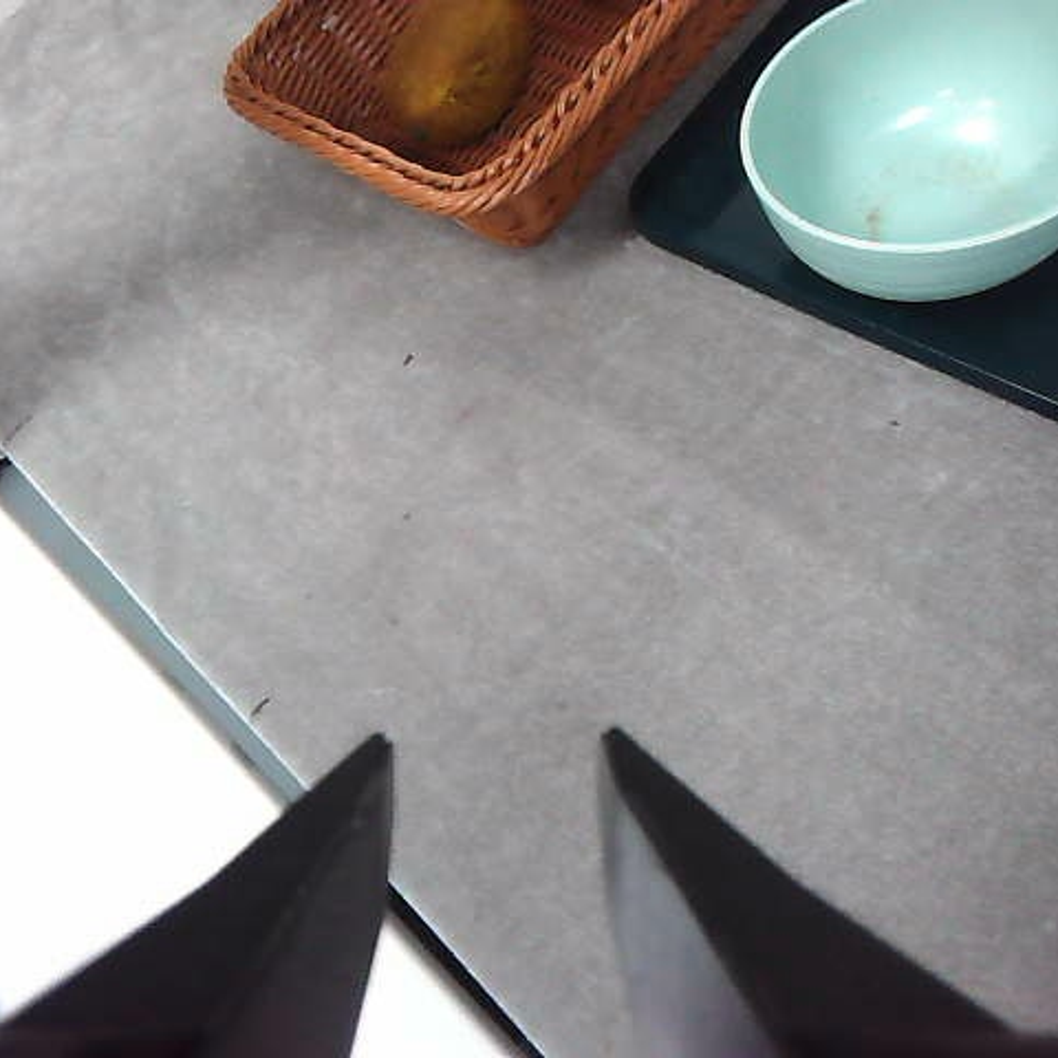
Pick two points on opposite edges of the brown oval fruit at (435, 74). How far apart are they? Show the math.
Real size: about 6.1 cm
Edges: (384, 74), (525, 74)
Size in pixels = 525 - 384 = 141 px
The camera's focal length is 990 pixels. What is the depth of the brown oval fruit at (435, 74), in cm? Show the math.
Distance from the camera = focal length * real size / size in pixels = 990 * 6.1 / 141 = 42.8 cm
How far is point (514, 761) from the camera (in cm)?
33.0
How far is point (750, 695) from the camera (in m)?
0.314
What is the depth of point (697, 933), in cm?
8.1
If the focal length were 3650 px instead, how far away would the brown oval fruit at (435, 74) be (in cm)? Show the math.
Distance from the camera = focal length * real size / size in pixels = 3650 * 6.1 / 141 = 157.9 cm
